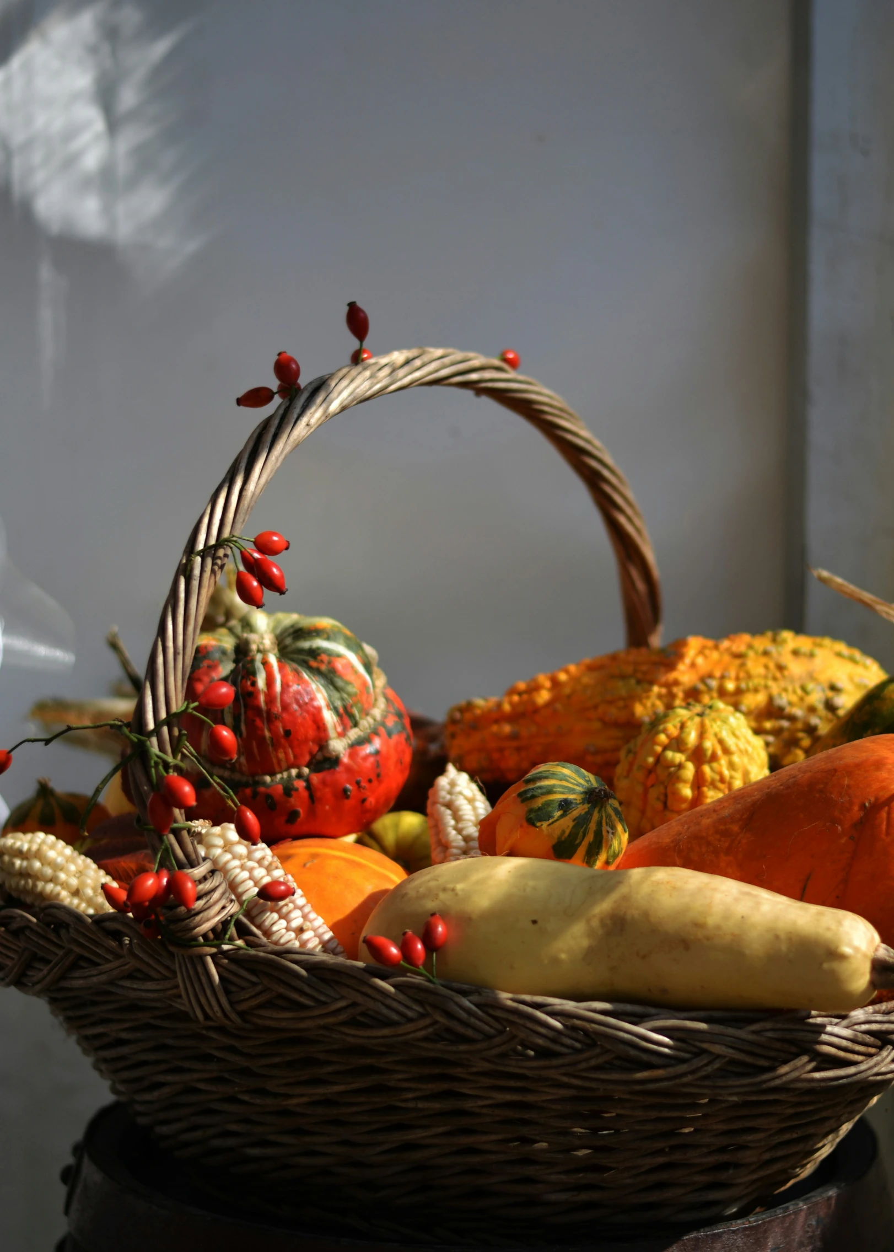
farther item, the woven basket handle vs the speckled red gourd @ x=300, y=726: speckled red gourd
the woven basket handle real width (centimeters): 24.0
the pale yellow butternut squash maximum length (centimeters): 23.5
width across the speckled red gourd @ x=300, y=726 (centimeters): 13.7
